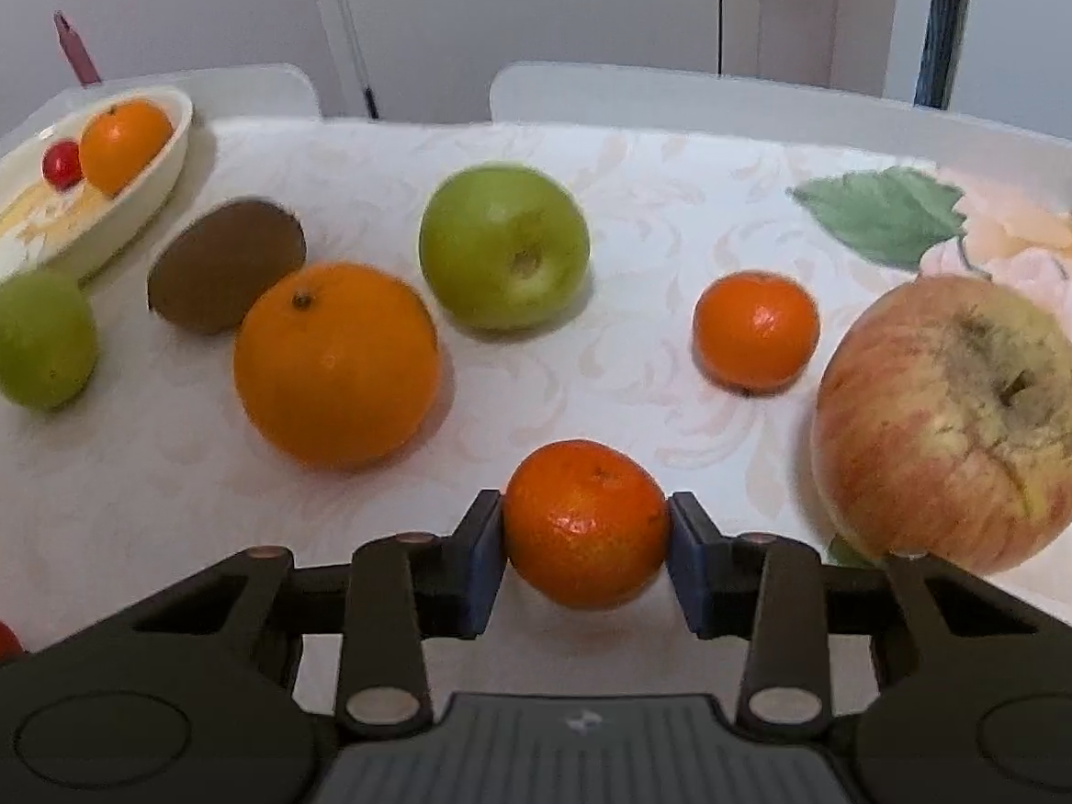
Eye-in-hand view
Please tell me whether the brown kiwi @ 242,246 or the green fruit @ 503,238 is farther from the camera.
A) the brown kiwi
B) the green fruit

A)

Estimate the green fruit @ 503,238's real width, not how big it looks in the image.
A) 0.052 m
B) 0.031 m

A)

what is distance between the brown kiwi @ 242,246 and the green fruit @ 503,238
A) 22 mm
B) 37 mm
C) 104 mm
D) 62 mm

C)

